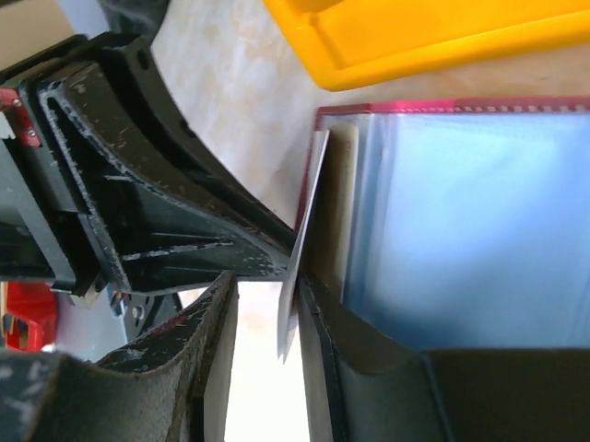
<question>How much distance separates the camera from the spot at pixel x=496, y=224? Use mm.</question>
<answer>121</answer>
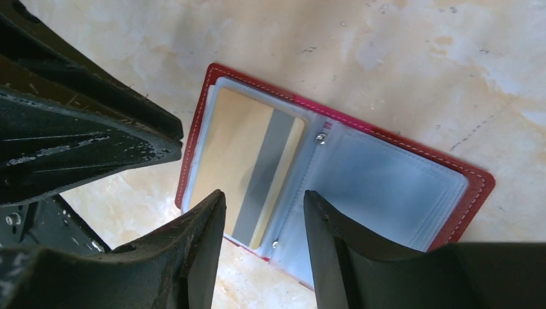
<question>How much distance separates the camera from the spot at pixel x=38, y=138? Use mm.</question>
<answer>116</answer>
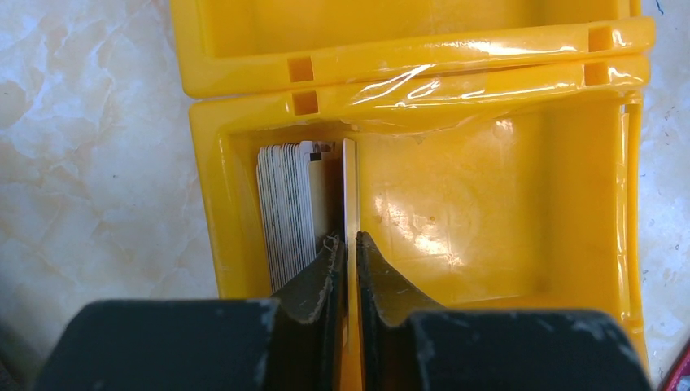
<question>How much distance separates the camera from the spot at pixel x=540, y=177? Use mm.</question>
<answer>187</answer>
